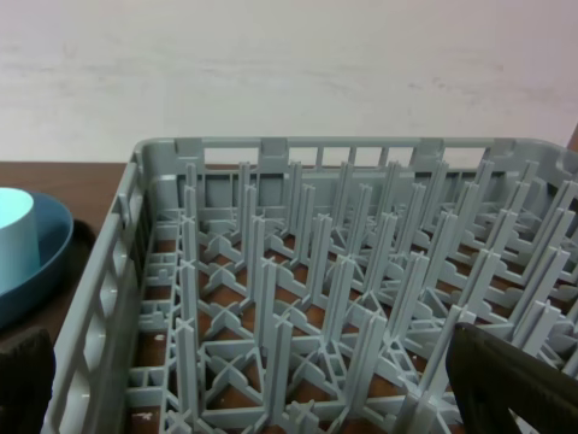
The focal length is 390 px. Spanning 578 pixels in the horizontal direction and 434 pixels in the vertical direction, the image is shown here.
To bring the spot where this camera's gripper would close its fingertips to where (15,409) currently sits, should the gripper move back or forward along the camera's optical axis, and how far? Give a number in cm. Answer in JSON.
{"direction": "back", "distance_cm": 1.9}

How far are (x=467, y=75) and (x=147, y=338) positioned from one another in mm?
554

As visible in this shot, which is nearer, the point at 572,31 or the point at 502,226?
the point at 502,226

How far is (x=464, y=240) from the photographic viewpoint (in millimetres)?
454

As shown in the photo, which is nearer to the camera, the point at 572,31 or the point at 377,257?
the point at 377,257

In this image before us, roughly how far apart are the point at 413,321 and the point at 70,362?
25.7cm

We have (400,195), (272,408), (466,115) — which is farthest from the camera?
(466,115)

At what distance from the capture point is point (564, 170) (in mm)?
455

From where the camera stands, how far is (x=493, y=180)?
503mm

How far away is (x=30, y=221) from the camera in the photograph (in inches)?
11.33

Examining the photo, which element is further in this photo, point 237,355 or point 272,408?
point 237,355

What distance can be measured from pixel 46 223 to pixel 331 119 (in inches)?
16.06

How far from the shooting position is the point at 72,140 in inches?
21.81

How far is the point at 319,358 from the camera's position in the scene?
286 millimetres

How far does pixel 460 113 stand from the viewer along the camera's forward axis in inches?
24.21

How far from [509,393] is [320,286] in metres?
0.27

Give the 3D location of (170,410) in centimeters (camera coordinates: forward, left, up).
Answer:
(23.5, 7.3, -12.0)

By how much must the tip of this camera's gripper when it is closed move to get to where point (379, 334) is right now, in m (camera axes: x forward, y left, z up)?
(0.134, -0.061, -0.032)

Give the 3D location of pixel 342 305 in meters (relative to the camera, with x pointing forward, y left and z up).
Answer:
(0.288, -0.038, -0.064)

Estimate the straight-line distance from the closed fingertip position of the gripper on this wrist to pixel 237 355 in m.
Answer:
0.20

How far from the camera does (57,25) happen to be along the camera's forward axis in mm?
478

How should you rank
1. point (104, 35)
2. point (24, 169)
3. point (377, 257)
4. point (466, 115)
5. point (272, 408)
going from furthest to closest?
point (466, 115), point (24, 169), point (104, 35), point (377, 257), point (272, 408)

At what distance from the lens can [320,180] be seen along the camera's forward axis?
42.9cm

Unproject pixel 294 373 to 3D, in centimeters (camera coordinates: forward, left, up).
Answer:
(27.0, -0.3, -10.7)

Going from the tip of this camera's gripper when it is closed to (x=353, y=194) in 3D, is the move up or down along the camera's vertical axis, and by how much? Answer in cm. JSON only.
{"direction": "up", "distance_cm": 5.9}

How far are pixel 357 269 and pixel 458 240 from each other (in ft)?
0.40

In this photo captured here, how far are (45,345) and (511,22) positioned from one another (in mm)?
661
